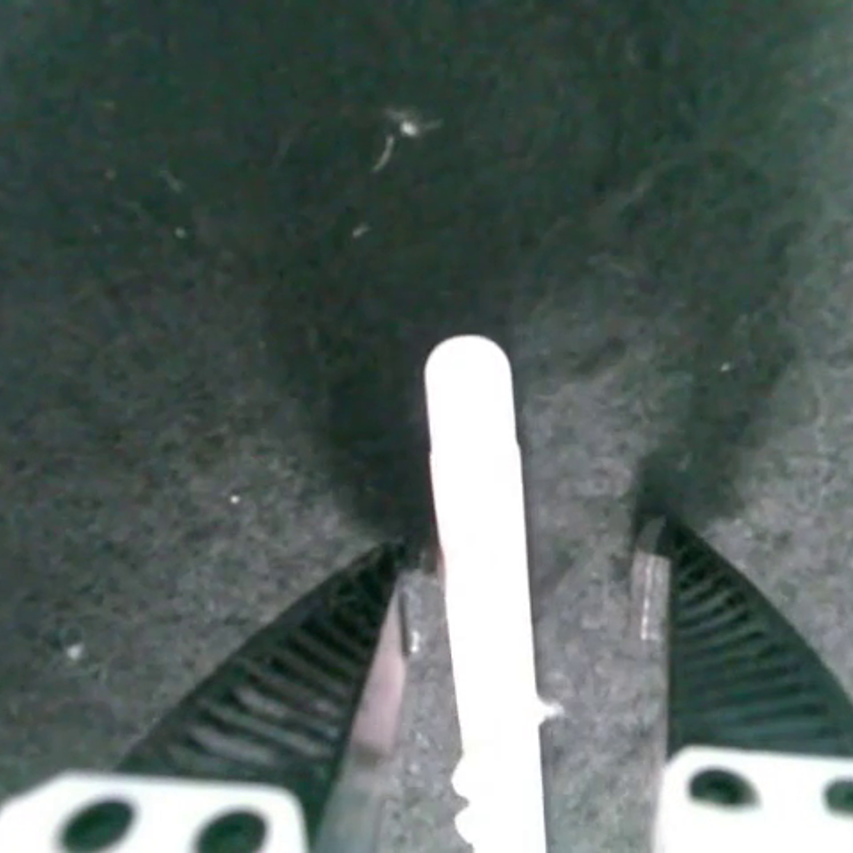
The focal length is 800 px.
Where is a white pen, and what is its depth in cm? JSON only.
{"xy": [471, 445], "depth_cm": 12.5}
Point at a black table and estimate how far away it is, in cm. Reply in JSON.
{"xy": [141, 269], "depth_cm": 11.1}
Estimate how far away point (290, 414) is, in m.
0.121
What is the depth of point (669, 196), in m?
0.113
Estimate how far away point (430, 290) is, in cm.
11.5
